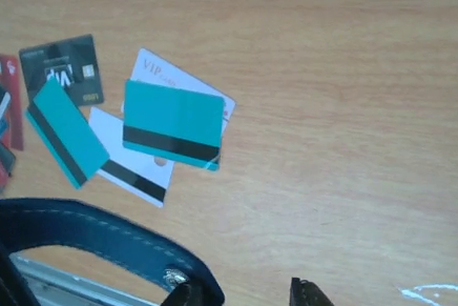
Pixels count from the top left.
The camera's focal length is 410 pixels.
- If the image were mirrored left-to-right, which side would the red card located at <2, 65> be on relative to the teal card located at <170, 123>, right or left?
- Right
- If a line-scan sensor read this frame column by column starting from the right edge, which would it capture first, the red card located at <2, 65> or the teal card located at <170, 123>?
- The teal card
